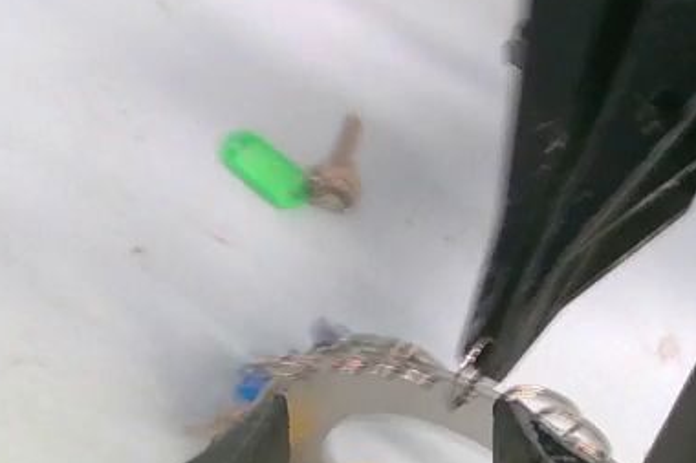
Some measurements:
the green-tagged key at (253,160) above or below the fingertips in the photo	Above.
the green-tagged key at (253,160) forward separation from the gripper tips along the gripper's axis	0.200 metres.
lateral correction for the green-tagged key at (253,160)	Left.
